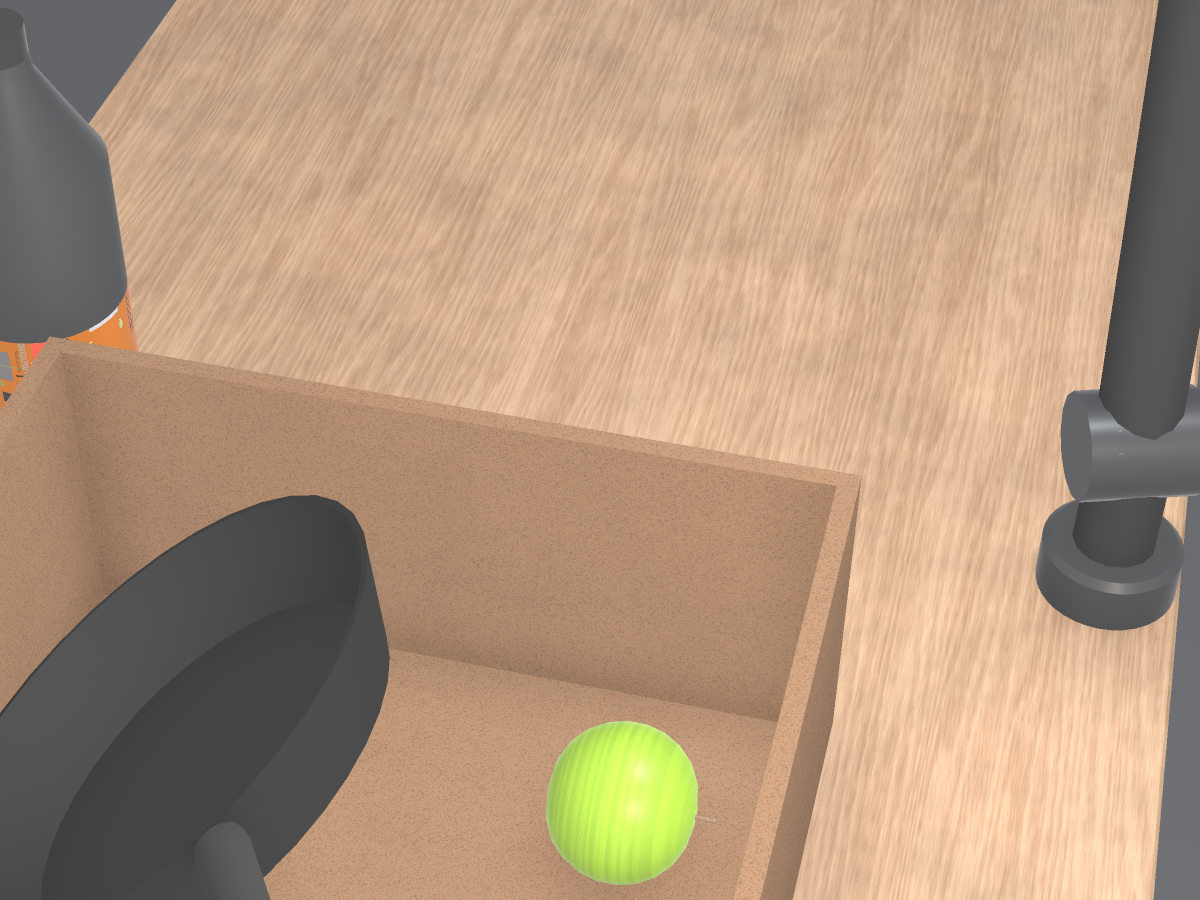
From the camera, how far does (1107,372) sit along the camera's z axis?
117.5 centimetres

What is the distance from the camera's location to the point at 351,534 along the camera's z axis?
100.2cm

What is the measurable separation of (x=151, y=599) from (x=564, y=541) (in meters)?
0.199

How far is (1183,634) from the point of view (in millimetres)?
2253

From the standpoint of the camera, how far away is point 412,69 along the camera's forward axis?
1.641m

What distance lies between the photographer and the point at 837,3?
1.711 m

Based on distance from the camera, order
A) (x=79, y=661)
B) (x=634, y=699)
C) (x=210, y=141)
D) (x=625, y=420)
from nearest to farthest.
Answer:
(x=79, y=661) → (x=634, y=699) → (x=625, y=420) → (x=210, y=141)

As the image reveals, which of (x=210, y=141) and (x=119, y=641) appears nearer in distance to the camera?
(x=119, y=641)

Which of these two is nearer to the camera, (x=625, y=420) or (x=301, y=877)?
(x=301, y=877)

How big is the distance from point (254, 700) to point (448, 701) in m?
0.192

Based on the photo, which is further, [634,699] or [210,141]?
[210,141]

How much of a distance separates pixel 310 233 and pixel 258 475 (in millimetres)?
363

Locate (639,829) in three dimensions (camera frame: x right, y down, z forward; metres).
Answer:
(0.018, 0.172, 1.072)

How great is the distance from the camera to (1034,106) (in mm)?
1616

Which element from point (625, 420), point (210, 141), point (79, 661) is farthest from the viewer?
point (210, 141)

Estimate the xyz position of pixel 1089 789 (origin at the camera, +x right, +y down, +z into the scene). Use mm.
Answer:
(242, 168, 1170)

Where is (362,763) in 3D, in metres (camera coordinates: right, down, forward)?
(-0.118, 0.155, 1.173)

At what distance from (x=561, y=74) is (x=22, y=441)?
629 millimetres

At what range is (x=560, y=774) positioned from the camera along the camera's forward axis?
3.577ft

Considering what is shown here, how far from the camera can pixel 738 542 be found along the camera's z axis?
3.675 ft

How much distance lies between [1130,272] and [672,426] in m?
0.323

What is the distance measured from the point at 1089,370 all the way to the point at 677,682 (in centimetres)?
36.9

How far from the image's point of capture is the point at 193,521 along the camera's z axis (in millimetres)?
1203
